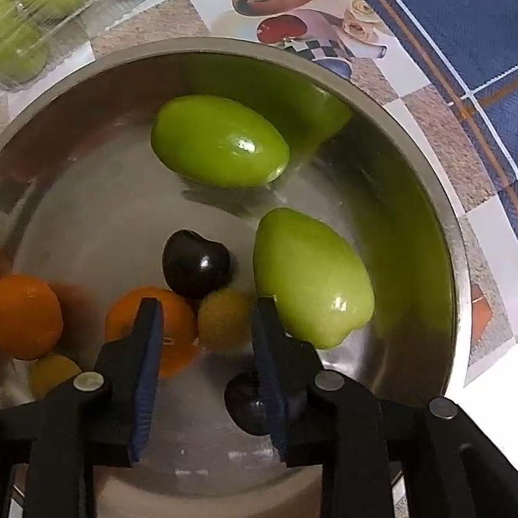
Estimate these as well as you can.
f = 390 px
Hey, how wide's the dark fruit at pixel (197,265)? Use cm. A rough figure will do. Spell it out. Three centimetres.
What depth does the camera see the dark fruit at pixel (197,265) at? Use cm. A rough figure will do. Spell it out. Fifteen centimetres.
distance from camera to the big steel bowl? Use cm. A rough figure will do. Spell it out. Nineteen centimetres.
